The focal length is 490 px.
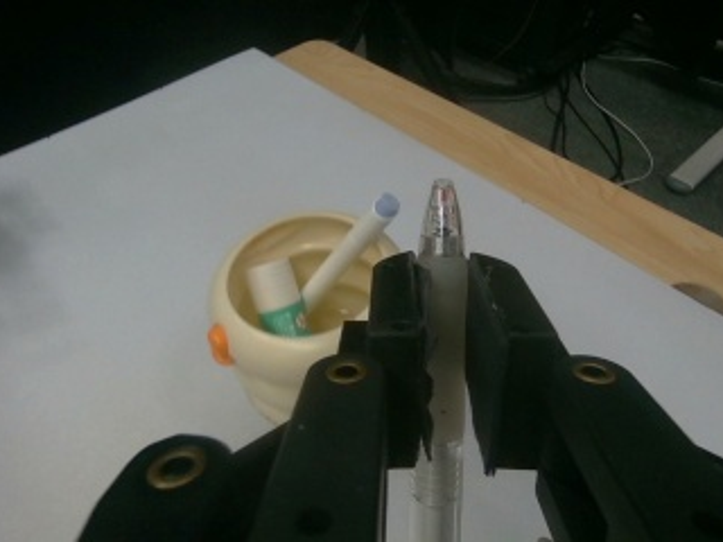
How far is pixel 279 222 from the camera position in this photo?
0.268 meters

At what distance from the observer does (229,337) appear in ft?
0.748

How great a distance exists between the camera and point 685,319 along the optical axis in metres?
0.320

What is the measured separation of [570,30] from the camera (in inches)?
61.67

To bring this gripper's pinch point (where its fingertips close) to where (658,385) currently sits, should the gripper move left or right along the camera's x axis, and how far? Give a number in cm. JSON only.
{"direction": "right", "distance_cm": 16.9}

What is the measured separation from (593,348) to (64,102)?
0.628m

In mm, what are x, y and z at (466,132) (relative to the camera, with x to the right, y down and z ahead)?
(110, -144, 504)

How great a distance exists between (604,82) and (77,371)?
181.4 centimetres

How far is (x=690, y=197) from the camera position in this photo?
4.148 feet

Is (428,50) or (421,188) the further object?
(428,50)

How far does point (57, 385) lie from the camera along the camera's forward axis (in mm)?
328

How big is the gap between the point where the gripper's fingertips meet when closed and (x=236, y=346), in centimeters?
13.8

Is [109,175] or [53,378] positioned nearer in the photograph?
[53,378]

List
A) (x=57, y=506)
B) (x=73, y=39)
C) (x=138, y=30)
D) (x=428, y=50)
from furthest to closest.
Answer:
(x=428, y=50), (x=138, y=30), (x=73, y=39), (x=57, y=506)

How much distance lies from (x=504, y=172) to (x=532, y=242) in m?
0.111

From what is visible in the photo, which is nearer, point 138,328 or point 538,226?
point 138,328

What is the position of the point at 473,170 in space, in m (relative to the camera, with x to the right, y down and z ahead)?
(0.108, -0.097, 0.466)

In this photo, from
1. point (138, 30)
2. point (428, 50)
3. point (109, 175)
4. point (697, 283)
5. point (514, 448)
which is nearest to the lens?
point (514, 448)

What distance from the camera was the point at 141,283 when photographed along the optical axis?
378 millimetres

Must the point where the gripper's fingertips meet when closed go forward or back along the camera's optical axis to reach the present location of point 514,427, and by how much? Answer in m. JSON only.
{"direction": "back", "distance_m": 0.036}

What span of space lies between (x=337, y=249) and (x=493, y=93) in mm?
1554

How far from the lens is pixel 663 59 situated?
1656 millimetres

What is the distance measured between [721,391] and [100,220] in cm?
47.7

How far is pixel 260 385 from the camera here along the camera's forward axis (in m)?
0.247

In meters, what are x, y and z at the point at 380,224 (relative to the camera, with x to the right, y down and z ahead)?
(0.010, -0.023, 0.238)

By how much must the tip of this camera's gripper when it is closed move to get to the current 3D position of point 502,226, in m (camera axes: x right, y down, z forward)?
(0.097, -0.042, 0.276)

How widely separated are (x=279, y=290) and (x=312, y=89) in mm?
344
